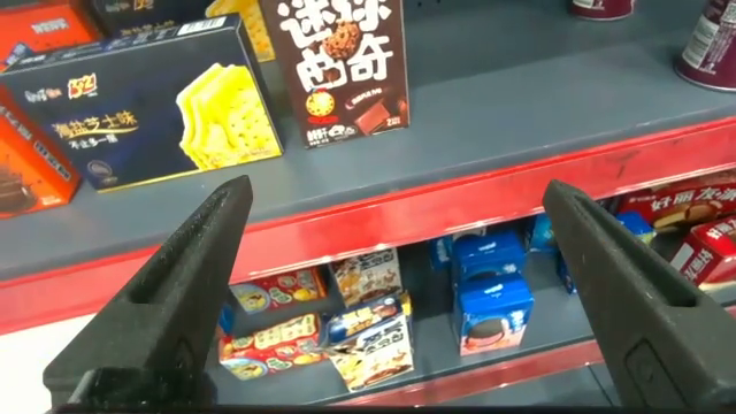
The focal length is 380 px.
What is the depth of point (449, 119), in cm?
32.3
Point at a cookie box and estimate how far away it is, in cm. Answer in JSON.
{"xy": [146, 122], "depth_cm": 27.1}
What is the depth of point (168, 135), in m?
0.28
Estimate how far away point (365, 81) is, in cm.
28.1
